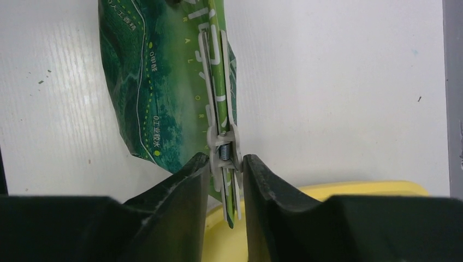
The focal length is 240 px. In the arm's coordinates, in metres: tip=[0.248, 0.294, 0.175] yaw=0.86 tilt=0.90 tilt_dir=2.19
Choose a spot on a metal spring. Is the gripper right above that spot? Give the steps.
Metal spring: at (224, 154)
Going straight down, the gripper lands at: (225, 158)
Gap right in the image ≈ -0.002 m
Gap up in the image ≈ 0.004 m
Image right, in the arm's axes = (cos(yaw), sin(yaw)) = (cos(0.86), sin(0.86)) = (0.652, 0.758)
Image up, in the arm's axes = (-sin(yaw), cos(yaw)) = (-0.758, 0.652)
Move = gap right · image right + gap up · image up = -0.002 · (0.652, 0.758) + 0.004 · (-0.758, 0.652) = (-0.004, 0.001) m
New position = tip + move = (0.248, 0.294) + (-0.004, 0.001) = (0.244, 0.295) m
Length of the move = √((-0.004)² + 0.001²) = 0.004 m
Lined up (within 0.02 m)? 0.004 < 0.02, so yes
